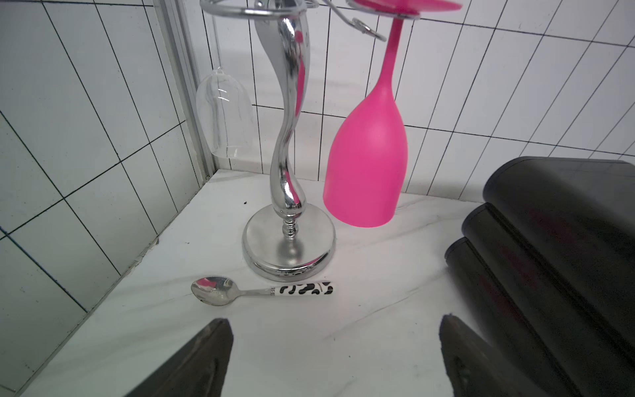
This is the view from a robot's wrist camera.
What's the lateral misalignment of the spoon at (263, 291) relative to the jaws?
Left by 84 millimetres.
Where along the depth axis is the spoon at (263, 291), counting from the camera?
296 millimetres.
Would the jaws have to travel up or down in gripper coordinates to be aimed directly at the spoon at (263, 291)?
Down.
